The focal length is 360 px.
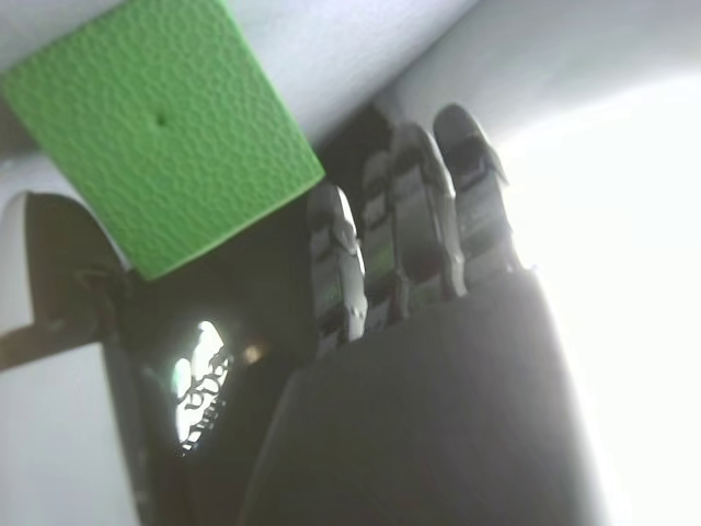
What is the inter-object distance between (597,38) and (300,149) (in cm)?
27.5

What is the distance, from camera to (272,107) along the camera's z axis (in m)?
0.097

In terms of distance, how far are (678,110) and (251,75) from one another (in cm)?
30.4

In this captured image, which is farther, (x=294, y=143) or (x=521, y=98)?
(x=521, y=98)

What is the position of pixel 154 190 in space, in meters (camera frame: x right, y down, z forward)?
(-0.058, -0.024, 0.095)

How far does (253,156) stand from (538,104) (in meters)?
0.307

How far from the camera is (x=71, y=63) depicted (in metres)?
0.087

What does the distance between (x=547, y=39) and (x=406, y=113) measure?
18.3cm

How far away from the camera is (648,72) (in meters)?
0.248

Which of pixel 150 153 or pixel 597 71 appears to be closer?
pixel 150 153

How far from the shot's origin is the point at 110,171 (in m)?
0.092

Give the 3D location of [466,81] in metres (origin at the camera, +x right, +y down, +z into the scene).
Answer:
(0.089, -0.193, 0.350)

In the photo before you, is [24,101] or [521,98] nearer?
[24,101]

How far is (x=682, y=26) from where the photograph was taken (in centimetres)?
21.9

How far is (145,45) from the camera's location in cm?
8.9

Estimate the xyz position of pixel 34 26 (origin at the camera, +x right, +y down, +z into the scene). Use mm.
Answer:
(-77, -57, 78)

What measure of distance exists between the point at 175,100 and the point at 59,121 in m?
0.028

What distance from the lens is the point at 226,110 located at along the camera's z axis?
95 millimetres

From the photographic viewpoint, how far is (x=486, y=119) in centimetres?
36.0

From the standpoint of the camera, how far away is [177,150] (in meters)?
0.094

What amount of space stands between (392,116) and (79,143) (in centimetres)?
41.7
